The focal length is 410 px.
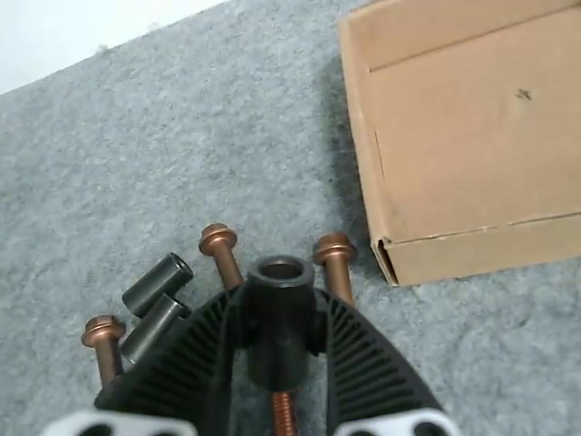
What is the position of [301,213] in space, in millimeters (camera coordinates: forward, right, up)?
(220, 0, 2)

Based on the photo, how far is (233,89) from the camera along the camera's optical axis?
1.009ft

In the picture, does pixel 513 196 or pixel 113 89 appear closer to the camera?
pixel 513 196

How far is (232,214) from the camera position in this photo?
23.7 centimetres

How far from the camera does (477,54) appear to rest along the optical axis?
0.779 feet

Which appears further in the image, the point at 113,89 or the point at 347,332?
the point at 113,89

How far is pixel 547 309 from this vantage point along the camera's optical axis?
0.154m

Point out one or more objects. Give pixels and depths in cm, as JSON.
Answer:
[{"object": "black sleeve", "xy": [277, 328], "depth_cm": 11.6}]

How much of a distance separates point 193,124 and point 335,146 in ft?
0.391

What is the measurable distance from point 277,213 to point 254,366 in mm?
112

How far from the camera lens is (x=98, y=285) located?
244mm

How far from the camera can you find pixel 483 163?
0.646ft

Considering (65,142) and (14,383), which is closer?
(14,383)

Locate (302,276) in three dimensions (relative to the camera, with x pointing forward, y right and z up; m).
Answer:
(0.117, 0.000, -0.017)

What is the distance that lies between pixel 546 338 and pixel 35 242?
31.0 cm

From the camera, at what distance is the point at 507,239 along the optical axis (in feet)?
0.476

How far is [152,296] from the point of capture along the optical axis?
0.208m

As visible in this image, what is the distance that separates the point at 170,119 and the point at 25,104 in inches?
8.63
